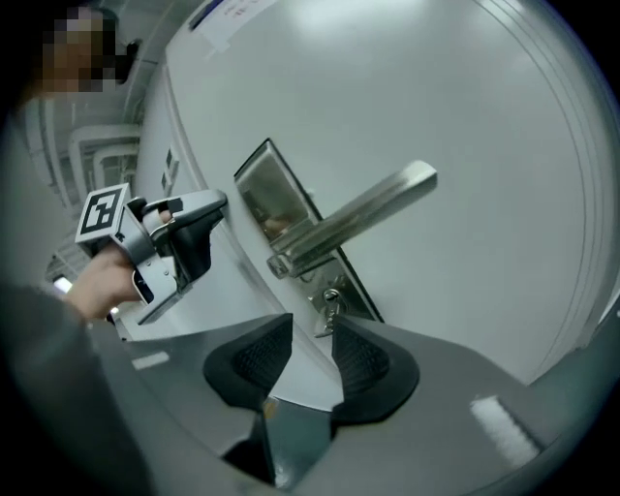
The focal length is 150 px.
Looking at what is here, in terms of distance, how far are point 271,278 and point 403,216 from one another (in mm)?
177

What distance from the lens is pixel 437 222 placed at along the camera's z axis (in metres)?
0.112

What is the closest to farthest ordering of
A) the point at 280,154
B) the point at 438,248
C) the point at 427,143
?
the point at 427,143, the point at 438,248, the point at 280,154

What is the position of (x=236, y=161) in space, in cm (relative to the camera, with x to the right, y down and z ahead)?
(-9.9, -10.7, 16.2)

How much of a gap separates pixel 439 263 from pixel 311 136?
0.596 ft

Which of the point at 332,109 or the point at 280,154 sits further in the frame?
the point at 280,154

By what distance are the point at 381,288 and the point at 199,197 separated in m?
0.240

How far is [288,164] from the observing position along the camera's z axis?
5.63 inches

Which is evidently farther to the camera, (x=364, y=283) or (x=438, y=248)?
(x=364, y=283)

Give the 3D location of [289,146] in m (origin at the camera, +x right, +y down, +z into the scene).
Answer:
(-0.025, -0.103, 0.137)

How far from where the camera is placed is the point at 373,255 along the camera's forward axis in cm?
14.3

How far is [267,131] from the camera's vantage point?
138 mm

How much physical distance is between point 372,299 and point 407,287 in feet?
0.138

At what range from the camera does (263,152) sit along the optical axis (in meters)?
0.143

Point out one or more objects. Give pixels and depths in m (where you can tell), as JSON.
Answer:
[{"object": "small silver key", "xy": [329, 308], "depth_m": 0.161}, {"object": "white door", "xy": [455, 116]}, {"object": "lever handle", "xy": [358, 218]}]

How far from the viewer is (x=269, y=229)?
16.7 centimetres

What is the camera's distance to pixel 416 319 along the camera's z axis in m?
0.146

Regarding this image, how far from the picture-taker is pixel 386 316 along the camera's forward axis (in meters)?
0.159
